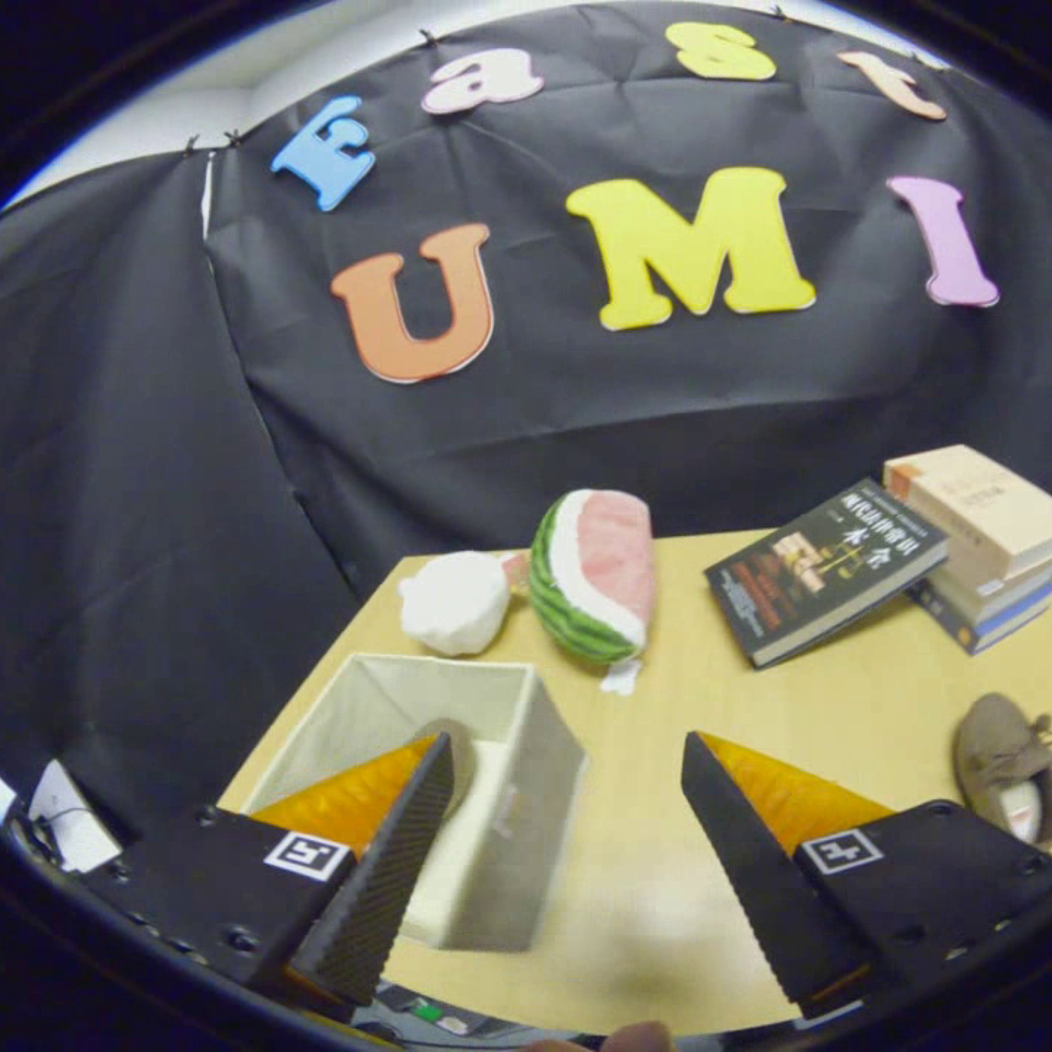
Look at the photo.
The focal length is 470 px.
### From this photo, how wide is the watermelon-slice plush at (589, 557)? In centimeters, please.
My estimate is 13.9 cm.

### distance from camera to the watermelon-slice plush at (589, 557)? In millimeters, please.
I'd say 514 mm.

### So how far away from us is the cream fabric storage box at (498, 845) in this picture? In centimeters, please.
It's 22.9 cm away.

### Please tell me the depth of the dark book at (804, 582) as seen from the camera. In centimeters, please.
About 48.4 cm from the camera.

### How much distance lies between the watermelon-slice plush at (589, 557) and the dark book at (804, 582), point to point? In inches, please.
The distance is about 9.6 in.

